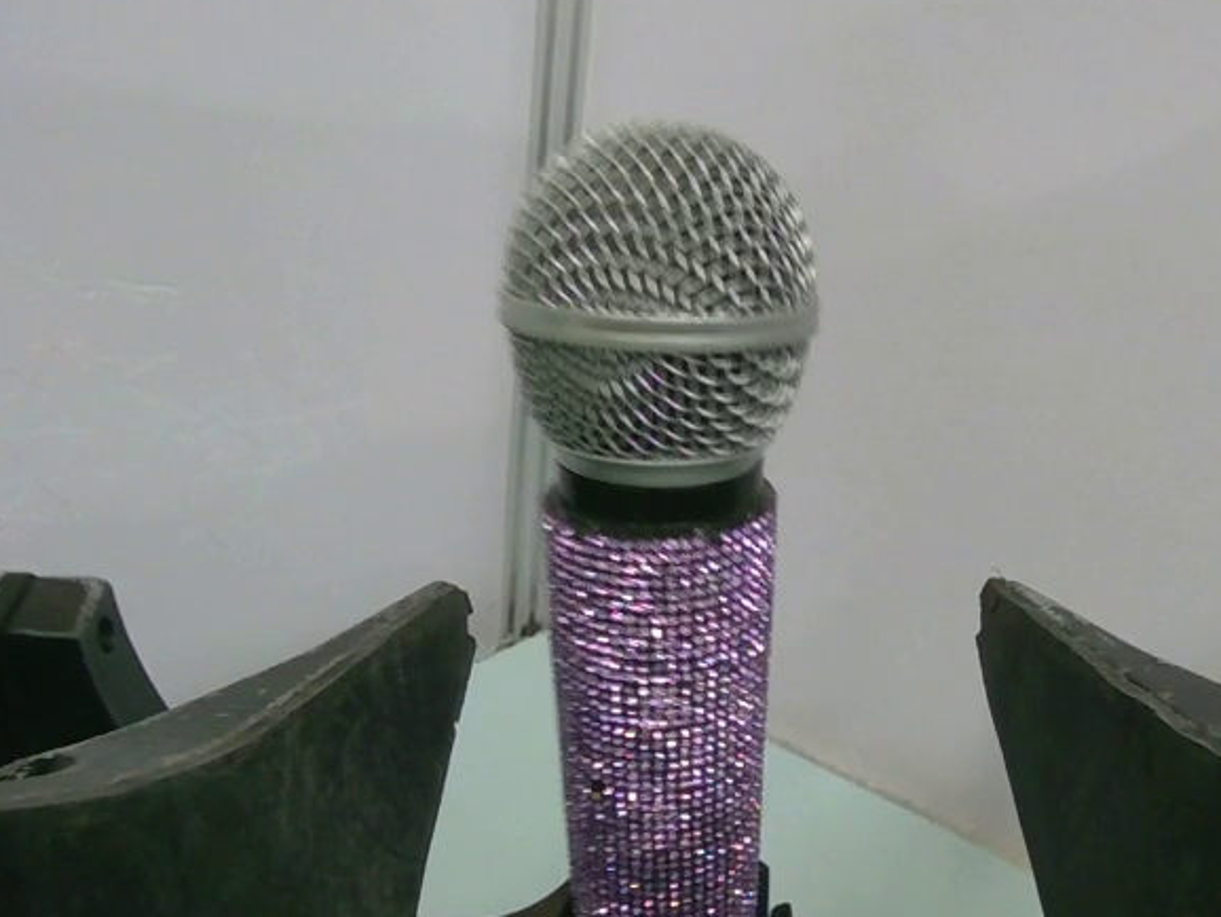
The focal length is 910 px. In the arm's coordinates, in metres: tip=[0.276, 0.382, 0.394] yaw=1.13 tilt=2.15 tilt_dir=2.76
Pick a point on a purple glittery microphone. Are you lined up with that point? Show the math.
Purple glittery microphone: at (660, 298)
Spot straight below the gripper: (722, 602)
Offset right in the picture ≈ -0.012 m
Offset up in the picture ≈ -0.011 m, ignoring height (the point only appears above the landing spot because of the viewpoint)
Picture right, in the arm's axes = (cos(yaw), sin(yaw)) = (cos(1.13), sin(1.13)) = (0.427, 0.904)
Picture up, in the arm's axes = (-sin(yaw), cos(yaw)) = (-0.904, 0.427)
Move = offset right × picture right + offset up × picture up = -0.012 × (0.427, 0.904) + (-0.011) × (-0.904, 0.427) = (0.005, -0.016) m
Goal = tip + move = (0.276, 0.382) + (0.005, -0.016) = (0.281, 0.366) m
Length of the move = √(0.005² + (-0.016)²) = 0.017 m
Lined up (within 0.02 m)? 0.017 < 0.02, so yes
